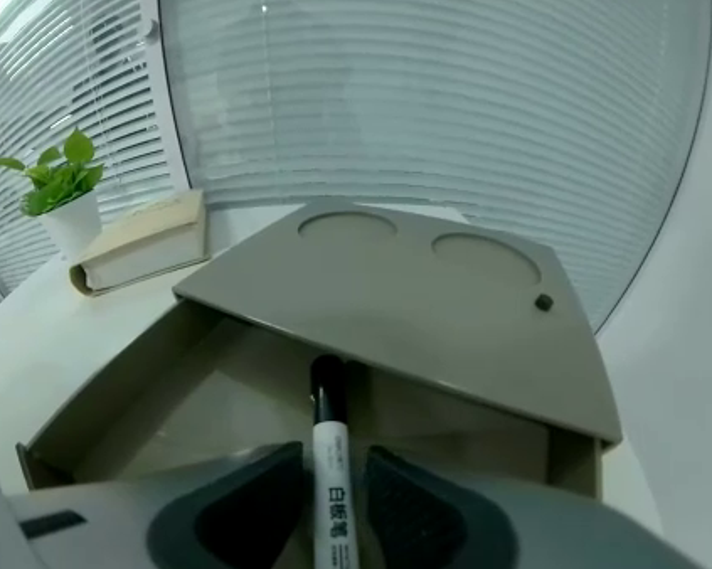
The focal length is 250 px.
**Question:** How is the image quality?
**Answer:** A bit soft, with wide-angle distortion

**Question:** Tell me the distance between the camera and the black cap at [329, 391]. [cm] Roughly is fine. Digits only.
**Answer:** 12

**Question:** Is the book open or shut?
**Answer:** Shut

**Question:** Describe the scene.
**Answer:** A gripper holds a whiteboard marker with a black cap over an open drawer in a grey-beige unit on a white surface. A small black cube sits on top of the unit, which has two round recesses. Behind it are a thick book, a green plant in a white pot, and windows with white blinds.

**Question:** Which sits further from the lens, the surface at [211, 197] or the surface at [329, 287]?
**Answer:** surface at [211, 197]

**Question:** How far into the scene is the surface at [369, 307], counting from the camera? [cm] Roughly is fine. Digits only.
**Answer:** 13

